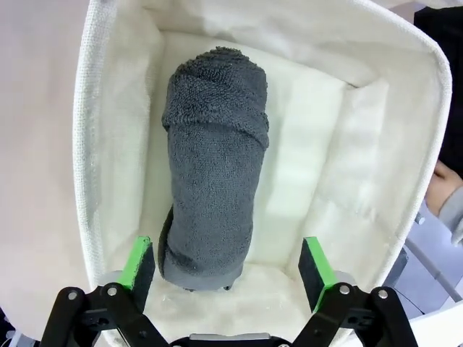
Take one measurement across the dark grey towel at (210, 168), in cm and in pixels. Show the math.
Actual size ≈ 6.8 cm
Edges: (170, 167), (260, 170)
Size in the image = √((260 - 170)² + (170 - 167)²) = 90 px
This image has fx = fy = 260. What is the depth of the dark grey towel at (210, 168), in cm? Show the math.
Distance = focal length · actual size / size in the image = 260 · 6.8 / 90 = 19.6 cm
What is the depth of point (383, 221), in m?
0.186
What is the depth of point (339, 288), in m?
0.097
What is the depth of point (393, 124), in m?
0.179
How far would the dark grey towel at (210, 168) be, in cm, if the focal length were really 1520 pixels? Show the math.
Distance = focal length · actual size / size in the image = 1520 · 6.8 / 90 = 114.8 cm
